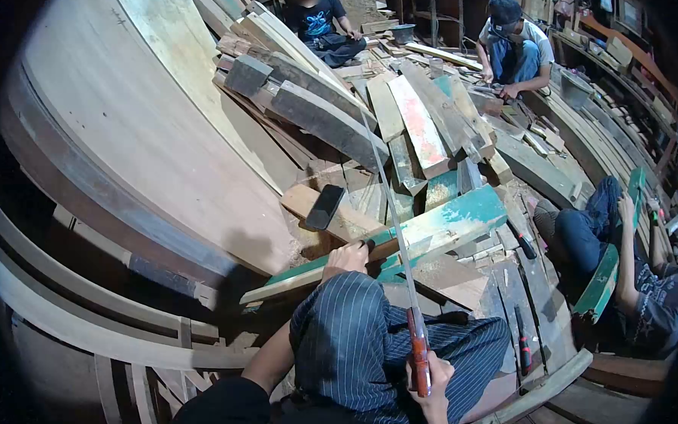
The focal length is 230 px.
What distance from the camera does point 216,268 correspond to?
2.217 ft

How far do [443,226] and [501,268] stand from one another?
368 millimetres

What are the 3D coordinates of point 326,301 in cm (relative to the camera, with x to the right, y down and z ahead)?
(-1.7, 12.1, 30.0)

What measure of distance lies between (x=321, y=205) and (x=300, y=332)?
48.2cm

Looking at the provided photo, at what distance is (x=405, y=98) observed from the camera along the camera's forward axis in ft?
3.136

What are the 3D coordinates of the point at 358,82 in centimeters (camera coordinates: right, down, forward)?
(11.8, -83.9, 134.1)

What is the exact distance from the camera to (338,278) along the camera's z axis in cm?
32.9

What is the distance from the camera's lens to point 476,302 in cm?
49.8

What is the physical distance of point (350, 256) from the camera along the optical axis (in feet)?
1.427

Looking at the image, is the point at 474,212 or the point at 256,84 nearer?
the point at 474,212

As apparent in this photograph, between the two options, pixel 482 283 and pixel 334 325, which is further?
pixel 482 283

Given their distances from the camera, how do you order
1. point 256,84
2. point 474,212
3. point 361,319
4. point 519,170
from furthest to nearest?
point 519,170, point 256,84, point 474,212, point 361,319

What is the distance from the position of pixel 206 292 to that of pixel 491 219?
3.167 ft

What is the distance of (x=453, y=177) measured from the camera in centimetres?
63.0

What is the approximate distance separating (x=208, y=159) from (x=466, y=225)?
663 mm

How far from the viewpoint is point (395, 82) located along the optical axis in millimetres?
1093

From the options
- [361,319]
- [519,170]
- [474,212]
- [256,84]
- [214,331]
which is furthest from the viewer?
[519,170]

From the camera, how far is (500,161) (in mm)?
677

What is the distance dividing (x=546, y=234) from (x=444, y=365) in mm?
723

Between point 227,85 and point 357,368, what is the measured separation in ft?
2.808

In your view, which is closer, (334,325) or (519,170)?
(334,325)

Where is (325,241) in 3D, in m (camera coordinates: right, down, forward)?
(-0.046, 0.102, 0.815)

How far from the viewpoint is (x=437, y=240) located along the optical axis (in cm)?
50.3
